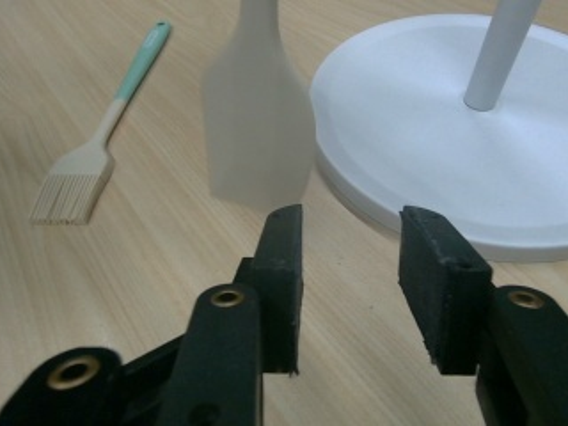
Straight-line distance, the teal-handled brush located at 89,167 to pixel 274,185: 109 mm.
Looking at the pale blade located at 260,134 and the teal-handled brush located at 89,167, what sits nearer the lens is the pale blade.
Looking through the camera, pixel 274,185 is about 198 mm away.
